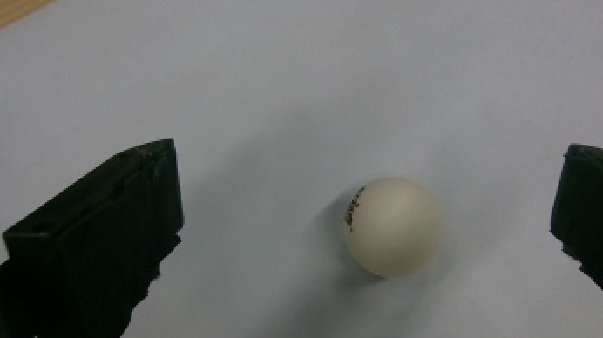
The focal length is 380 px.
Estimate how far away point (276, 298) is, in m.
0.16
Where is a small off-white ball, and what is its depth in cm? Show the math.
Location: (392, 225)
Edge pixels: (342, 228), (441, 228)
Size in pixels = 441 - 342 = 99 px
True size ≈ 3.9 cm
Depth = focal length · true size / size in pixels = 380 · 3.9 / 99 = 15.0 cm
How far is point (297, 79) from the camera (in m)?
0.21
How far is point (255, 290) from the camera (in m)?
0.16
